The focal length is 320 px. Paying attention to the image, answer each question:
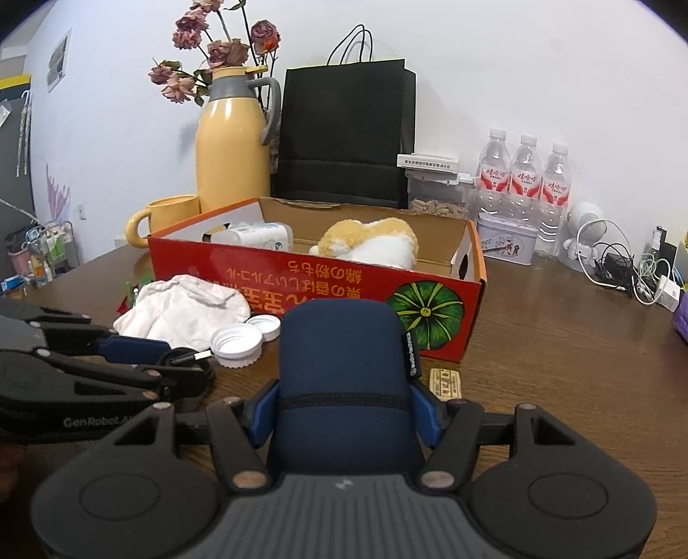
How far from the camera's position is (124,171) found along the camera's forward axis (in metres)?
0.944

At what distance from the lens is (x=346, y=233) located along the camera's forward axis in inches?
12.45

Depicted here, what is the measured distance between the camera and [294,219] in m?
0.481

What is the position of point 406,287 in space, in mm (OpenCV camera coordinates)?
(45, -16, 226)

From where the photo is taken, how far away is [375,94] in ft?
1.534

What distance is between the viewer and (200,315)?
0.249 meters

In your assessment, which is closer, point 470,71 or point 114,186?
point 470,71

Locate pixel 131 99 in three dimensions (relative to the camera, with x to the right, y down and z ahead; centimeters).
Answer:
(-78.3, -77.8, 78.4)

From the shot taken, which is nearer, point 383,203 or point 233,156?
point 233,156

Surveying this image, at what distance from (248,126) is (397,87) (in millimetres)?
262

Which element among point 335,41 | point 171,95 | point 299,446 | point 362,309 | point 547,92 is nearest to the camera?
point 299,446

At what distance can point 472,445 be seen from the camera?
2.70 inches

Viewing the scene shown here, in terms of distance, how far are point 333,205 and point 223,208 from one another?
0.158 meters

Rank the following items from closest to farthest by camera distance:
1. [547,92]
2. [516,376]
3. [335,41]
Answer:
[516,376], [547,92], [335,41]

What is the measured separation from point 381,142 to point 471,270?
354mm

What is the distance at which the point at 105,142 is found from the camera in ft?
3.024

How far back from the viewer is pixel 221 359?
0.226 m

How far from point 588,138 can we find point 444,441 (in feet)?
2.268

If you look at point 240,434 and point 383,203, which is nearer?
point 240,434

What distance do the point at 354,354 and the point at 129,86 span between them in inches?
52.43

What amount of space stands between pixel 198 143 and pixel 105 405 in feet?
1.744

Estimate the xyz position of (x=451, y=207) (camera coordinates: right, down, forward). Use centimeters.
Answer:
(17.9, -17.2, 49.2)

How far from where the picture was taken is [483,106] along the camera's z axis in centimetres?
49.3
